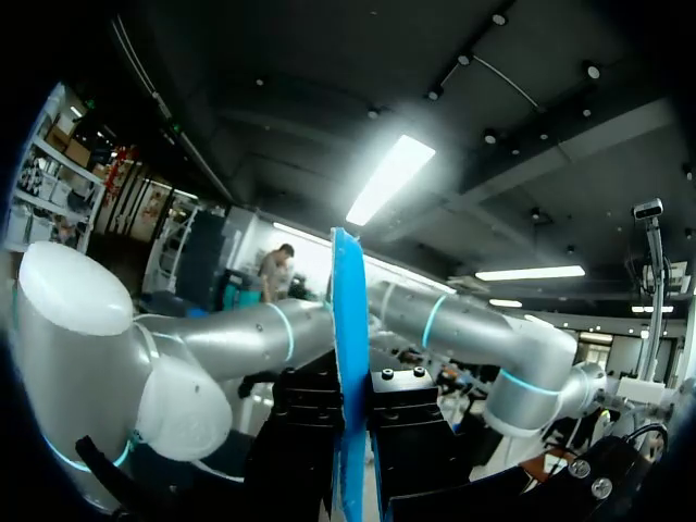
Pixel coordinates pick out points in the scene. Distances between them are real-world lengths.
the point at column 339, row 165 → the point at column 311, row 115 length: 3.0 ft.
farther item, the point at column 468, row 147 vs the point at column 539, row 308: The point at column 539, row 308.
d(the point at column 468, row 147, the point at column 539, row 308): 16.6 ft.
